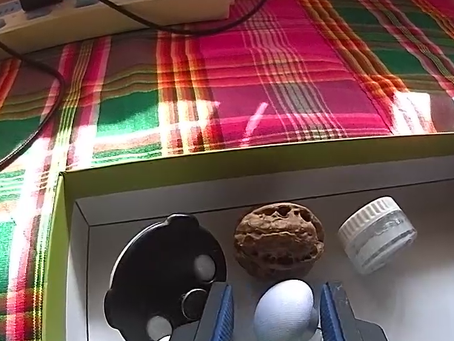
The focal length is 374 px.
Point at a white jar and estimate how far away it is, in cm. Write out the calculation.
Pixel: (377, 232)
Edge pixels: (346, 254), (405, 214)
Size in the image = sqrt((405 - 346)^2 + (254 - 214)^2) = 71 px
Real size: about 2.7 cm
Depth = focal length * real size / size in the image = 374 * 2.7 / 71 = 14.2 cm
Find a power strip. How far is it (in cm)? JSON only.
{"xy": [103, 13], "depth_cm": 23.4}
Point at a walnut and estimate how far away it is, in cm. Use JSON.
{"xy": [279, 242], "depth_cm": 12.4}
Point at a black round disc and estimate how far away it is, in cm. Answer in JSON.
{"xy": [160, 277], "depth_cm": 10.9}
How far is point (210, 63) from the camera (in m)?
0.23
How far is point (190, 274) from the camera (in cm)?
11.6
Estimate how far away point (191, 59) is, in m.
0.23
